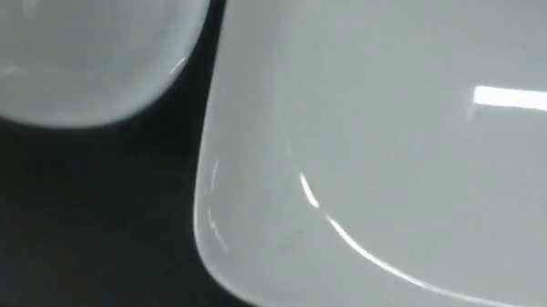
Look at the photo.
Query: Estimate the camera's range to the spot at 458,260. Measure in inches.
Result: Approximately 12.6 inches.
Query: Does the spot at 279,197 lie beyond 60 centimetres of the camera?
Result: No.
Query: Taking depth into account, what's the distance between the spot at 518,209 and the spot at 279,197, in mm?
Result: My estimate is 96 millimetres.
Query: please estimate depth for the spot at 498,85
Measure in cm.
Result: The camera is 32.8 centimetres from the spot at 498,85.
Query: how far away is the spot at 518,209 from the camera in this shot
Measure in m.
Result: The depth is 0.318 metres.
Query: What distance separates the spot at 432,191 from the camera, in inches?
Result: Maybe 12.9 inches.
